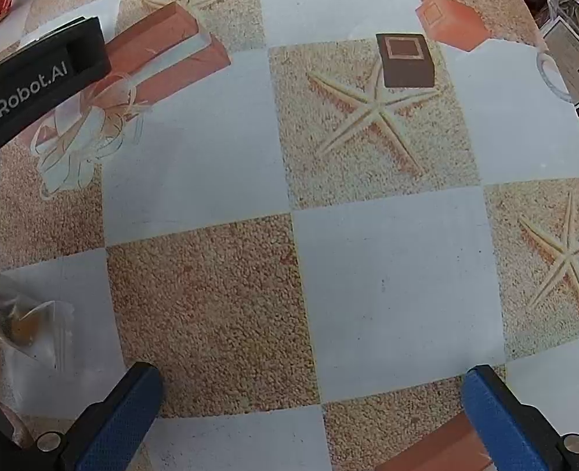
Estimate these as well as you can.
Where along the depth axis is the spot at (268, 360), counting from the camera in cm? -> around 15.1 cm
How far does the spot at (9, 300) lie from the point of view of this shot in cm? -> around 15.9 cm
The spot at (12, 291) — depth in cm? -> around 16.1 cm
What's the distance from my viewpoint to the spot at (297, 288) in cm? -> around 15.4 cm
camera to the spot at (538, 293) distance pls
(in cm) -> around 14.8 cm
For this image, determine the depth of the spot at (159, 160). (in cm) -> around 16.6 cm
